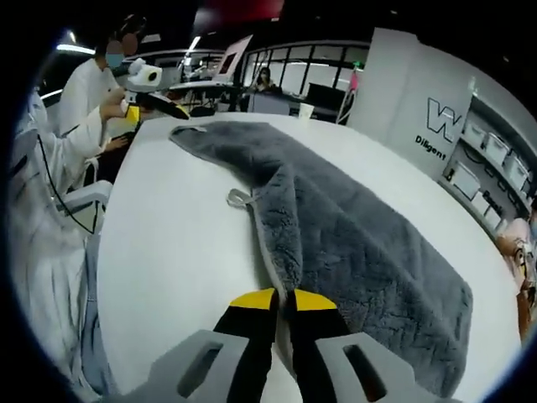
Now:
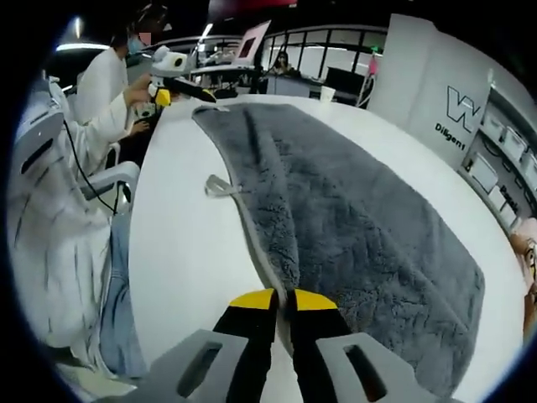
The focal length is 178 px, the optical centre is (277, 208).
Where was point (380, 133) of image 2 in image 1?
[359, 149]
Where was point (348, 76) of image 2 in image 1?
[329, 92]
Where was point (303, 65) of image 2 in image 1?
[285, 82]
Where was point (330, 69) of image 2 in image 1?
[311, 85]
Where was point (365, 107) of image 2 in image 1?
[345, 122]
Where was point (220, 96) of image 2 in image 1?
[196, 114]
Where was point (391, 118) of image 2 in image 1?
[371, 133]
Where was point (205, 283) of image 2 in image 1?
[169, 324]
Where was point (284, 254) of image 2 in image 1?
moved
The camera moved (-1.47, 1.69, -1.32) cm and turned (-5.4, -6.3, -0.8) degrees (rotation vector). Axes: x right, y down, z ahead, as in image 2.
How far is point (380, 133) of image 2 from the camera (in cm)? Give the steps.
Same point in image 1: (359, 149)
Lens distortion: too large to triangulate
Depth ≈ 55.5 cm
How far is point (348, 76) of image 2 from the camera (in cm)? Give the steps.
Same point in image 1: (329, 92)
Lens distortion: too large to triangulate
Depth ≈ 261.6 cm
